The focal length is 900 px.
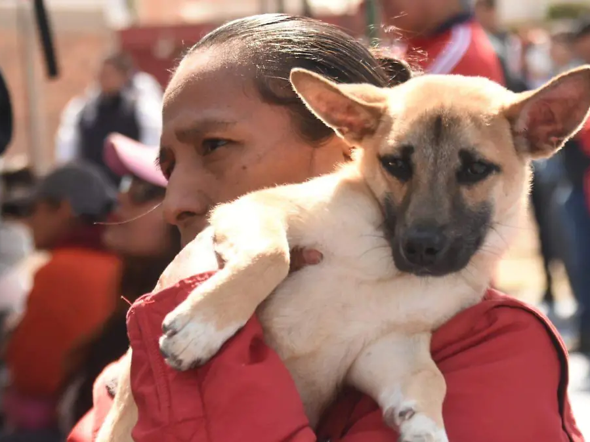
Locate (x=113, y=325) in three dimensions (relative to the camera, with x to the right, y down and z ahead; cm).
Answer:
(-80, 46, 396)

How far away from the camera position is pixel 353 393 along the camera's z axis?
198cm

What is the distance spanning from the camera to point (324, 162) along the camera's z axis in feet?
7.37

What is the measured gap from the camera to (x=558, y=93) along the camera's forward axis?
2210 mm

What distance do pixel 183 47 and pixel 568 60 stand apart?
9.83 meters

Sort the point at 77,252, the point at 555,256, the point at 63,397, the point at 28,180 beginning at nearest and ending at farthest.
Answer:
the point at 63,397 → the point at 77,252 → the point at 28,180 → the point at 555,256

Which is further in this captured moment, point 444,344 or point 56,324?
point 56,324

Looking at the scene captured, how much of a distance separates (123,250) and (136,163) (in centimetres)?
139

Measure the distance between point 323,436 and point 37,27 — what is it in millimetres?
2336

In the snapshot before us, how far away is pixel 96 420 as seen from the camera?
2.17 metres

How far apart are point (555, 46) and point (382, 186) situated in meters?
10.7

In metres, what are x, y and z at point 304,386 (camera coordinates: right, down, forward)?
(0.02, 0.35, 1.91)

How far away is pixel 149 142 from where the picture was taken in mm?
8070

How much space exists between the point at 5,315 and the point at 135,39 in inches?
449

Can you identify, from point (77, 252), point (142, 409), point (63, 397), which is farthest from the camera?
point (77, 252)

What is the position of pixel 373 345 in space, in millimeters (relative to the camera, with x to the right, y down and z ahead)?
(165, 265, 1905)

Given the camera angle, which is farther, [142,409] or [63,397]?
[63,397]

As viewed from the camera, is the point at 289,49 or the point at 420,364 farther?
the point at 289,49

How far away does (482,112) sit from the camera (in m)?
2.25

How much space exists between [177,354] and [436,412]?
516 millimetres

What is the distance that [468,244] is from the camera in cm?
215

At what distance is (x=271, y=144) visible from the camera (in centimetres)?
206

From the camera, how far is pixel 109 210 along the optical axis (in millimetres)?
5631
